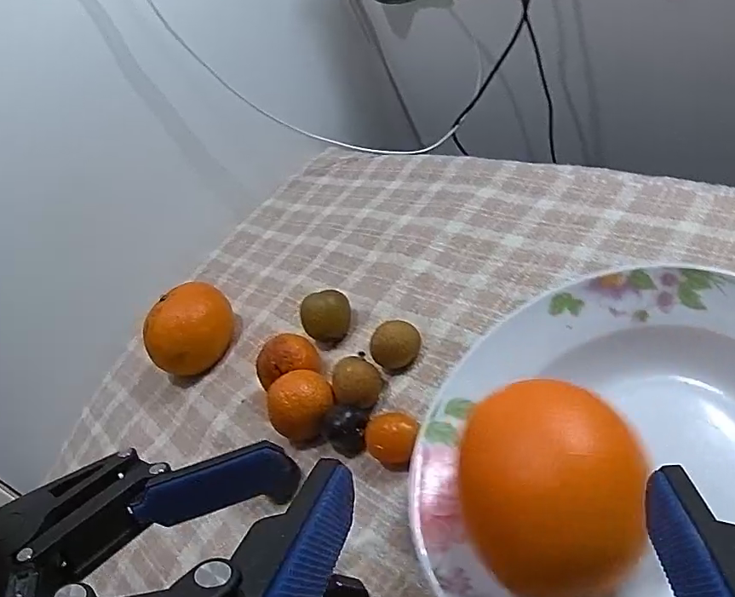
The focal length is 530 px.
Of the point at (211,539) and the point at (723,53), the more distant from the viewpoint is the point at (723,53).
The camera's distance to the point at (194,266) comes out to 515 mm.
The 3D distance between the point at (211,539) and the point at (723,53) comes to 501 mm.
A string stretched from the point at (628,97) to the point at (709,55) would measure 98 mm.
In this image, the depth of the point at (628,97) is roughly 421 mm.
